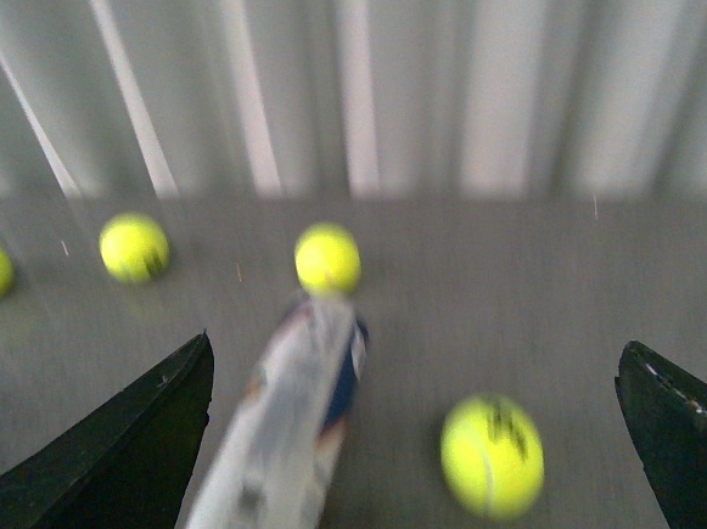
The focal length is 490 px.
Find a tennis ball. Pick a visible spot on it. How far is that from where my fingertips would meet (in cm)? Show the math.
Where the fingertips would meet: pixel (406, 351), depth ≈ 10.0 cm
Tennis ball: pixel (491, 440), depth ≈ 31.2 cm
Ahead = object depth - fingertip depth = 31.2 - 10.0 = 21.2 cm
Right of the fingertips ≈ 7.2 cm
Down from the fingertips ≈ 10.6 cm
Straight-line distance = √(ahead² + right² + down²) = √(21.2² + 7.2² + 10.6²) = 24.8 cm
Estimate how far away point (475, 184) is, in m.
0.699
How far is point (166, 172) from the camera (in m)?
0.694
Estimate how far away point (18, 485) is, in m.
0.061
